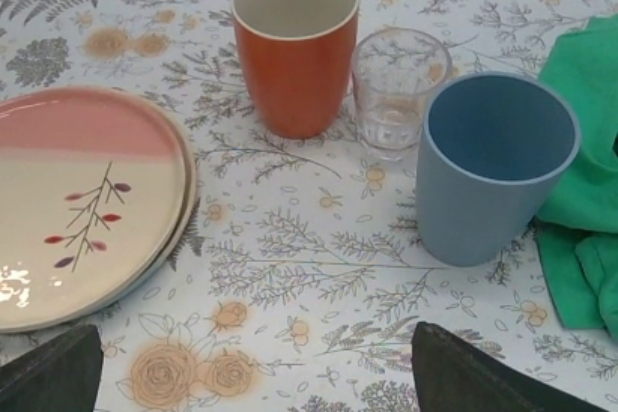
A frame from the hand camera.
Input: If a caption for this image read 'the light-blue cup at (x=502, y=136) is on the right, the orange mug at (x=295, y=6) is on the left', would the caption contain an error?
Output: no
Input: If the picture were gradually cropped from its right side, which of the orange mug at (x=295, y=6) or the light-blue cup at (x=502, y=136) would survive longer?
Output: the orange mug
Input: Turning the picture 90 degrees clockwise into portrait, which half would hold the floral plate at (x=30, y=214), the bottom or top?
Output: top
